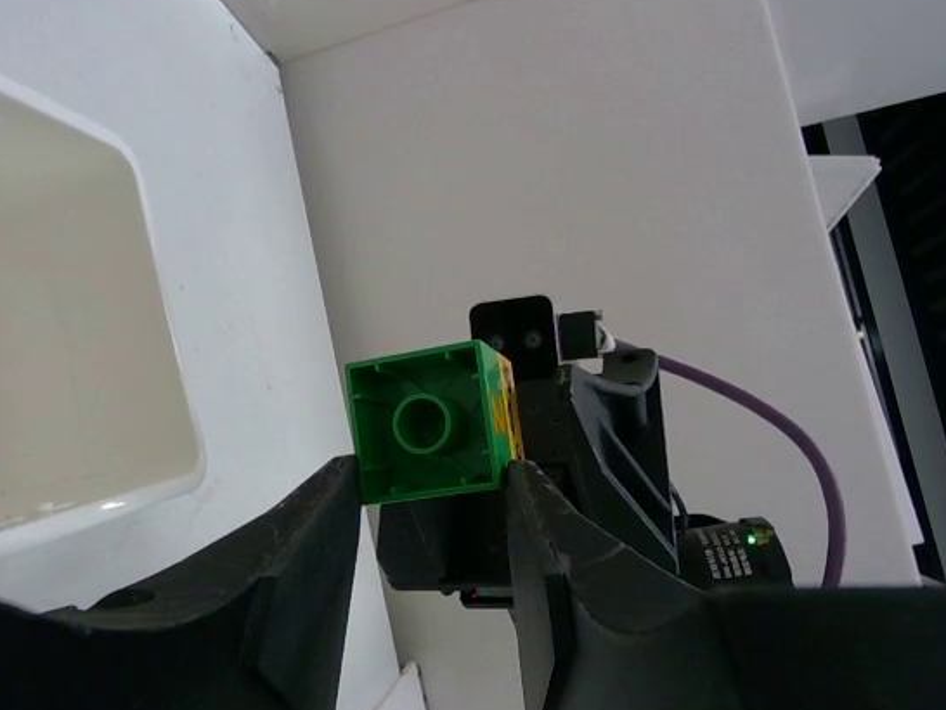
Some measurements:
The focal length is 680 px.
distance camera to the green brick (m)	0.154
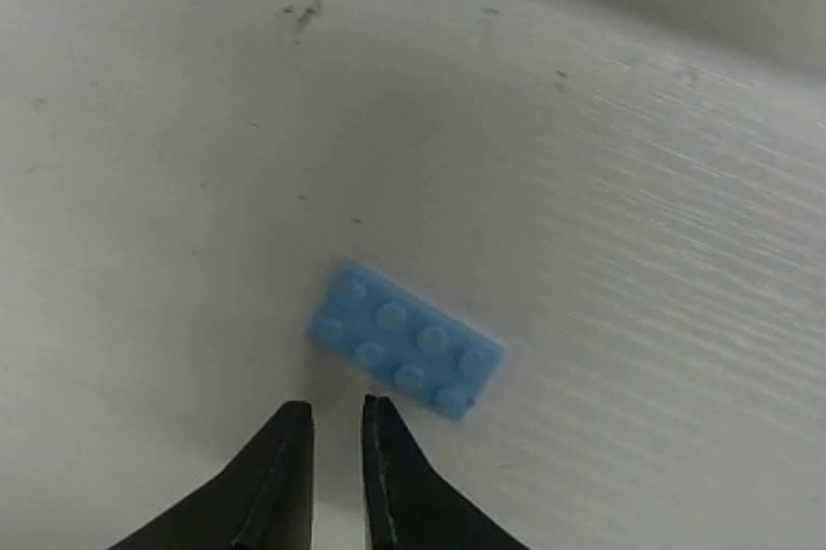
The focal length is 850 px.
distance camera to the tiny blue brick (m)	0.146
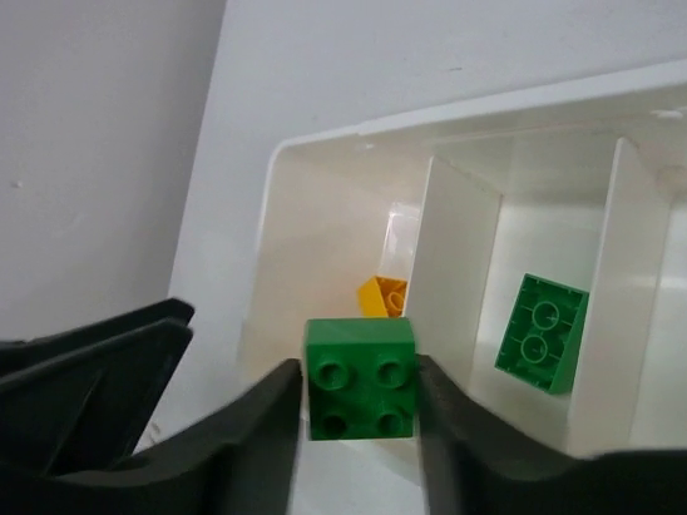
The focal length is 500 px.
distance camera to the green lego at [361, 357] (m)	0.138
